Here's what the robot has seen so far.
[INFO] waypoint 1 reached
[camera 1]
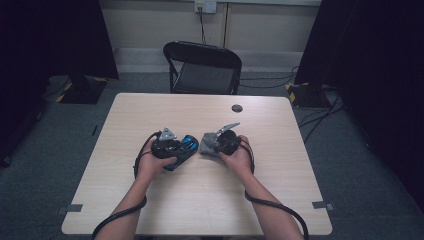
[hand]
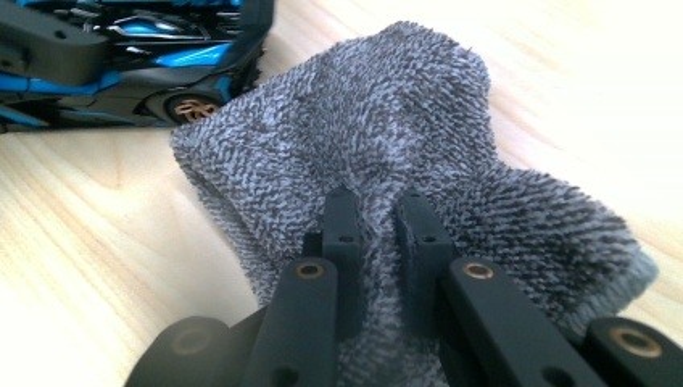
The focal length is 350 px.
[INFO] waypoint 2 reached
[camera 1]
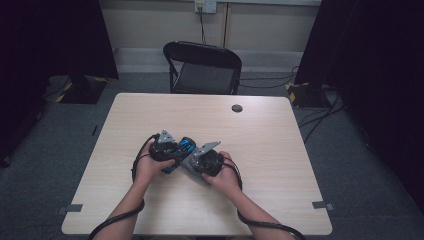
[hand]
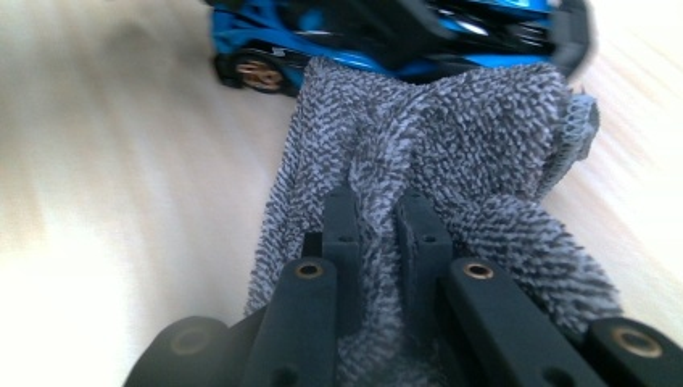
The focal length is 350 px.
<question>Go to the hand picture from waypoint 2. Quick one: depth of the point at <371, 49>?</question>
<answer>0.127 metres</answer>
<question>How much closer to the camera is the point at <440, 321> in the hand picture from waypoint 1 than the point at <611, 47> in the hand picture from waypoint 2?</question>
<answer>0.093 metres</answer>
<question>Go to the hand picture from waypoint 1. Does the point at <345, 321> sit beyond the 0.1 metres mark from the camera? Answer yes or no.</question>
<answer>no</answer>
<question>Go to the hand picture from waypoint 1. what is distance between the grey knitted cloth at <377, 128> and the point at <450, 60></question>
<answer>0.028 metres</answer>
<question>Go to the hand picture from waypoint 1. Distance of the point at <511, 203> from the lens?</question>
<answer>0.082 metres</answer>
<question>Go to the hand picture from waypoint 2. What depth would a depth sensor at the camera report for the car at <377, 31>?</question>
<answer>0.118 metres</answer>
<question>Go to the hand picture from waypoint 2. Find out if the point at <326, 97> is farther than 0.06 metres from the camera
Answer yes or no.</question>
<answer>yes</answer>
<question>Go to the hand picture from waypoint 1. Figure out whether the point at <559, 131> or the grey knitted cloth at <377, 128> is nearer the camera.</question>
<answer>the grey knitted cloth at <377, 128></answer>
